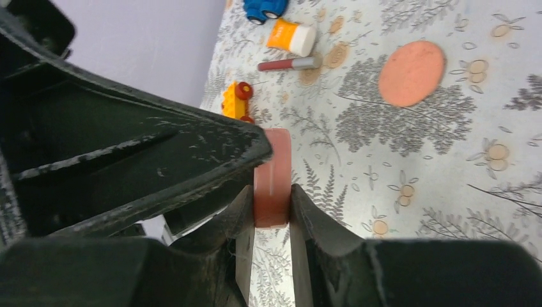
Prompt: What's the depth to the surface at (97, 148)? Answer in cm. Round it.
Response: 10cm

Prompt: Check whether the distance from the camera to the surface at (401, 215) is below 10cm.
Response: no

Prompt: Judging by depth only, is the surface at (255, 116) nearer to the viewer than the surface at (101, 183)?
Response: no

Prompt: Can you estimate how far the surface at (255, 116) is from the surface at (401, 215)? Answer in cm. Round it.
Response: 26cm

Prompt: Give me the depth of the surface at (344, 70). Answer in cm. Round it.
Response: 28cm

Prompt: closer to camera: the surface at (452, 87) or the surface at (287, 126)?
Response: the surface at (452, 87)

Prompt: how far away is the surface at (452, 87) from the surface at (97, 148)
Answer in cm. Round it.
Response: 22cm

